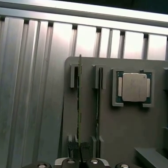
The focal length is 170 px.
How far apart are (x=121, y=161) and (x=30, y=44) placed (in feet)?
0.774

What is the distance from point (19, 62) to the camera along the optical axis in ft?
0.900

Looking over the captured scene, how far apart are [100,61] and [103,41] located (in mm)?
36

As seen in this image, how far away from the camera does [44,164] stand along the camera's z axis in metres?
0.101

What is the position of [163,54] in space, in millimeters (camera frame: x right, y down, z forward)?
(132, -48, 299)

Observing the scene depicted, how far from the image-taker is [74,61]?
10.92 inches

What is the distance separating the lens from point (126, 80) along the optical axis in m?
0.270

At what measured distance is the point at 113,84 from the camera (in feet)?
0.891

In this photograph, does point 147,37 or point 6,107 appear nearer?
point 6,107

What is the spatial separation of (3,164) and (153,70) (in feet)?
0.910

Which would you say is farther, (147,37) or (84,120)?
(147,37)

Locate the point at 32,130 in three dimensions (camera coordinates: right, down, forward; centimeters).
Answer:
(-8.1, 7.4, 27.2)

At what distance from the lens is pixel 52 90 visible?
10.90 inches

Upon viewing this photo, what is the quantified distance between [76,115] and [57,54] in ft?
0.334

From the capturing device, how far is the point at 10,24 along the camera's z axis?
0.899 ft

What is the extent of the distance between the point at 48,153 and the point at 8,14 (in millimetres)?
234

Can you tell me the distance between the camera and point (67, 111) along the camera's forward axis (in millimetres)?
275

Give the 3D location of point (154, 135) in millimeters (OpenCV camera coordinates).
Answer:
(112, 82, 286)

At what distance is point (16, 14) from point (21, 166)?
0.245 m

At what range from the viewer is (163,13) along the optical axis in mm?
1220

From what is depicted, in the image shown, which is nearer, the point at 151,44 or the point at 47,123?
the point at 47,123
